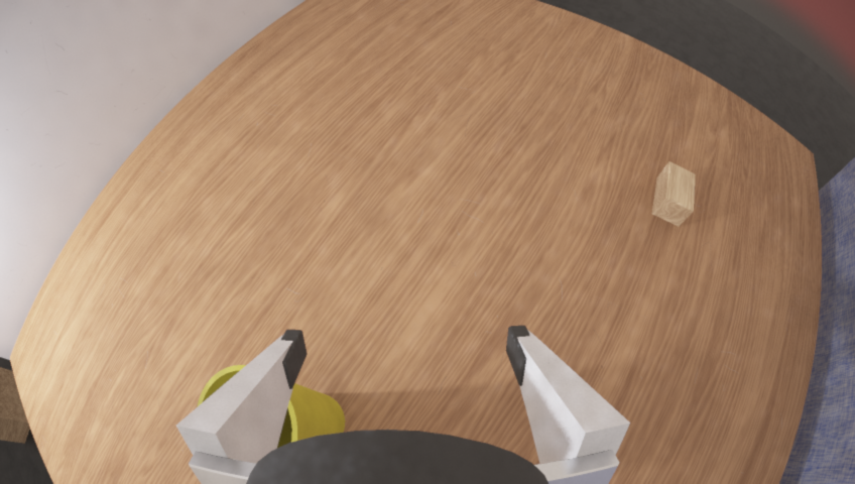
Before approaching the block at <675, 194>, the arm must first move 0.25 metres to the right and 0.05 metres up.
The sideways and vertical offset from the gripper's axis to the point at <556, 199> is 0.14 metres to the right and 0.03 metres up.
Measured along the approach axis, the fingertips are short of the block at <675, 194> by 0.14 metres.
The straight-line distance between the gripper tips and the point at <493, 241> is 0.18 metres.
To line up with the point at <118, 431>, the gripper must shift left.
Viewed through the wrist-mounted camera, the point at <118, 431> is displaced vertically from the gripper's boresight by 0.18 metres down.
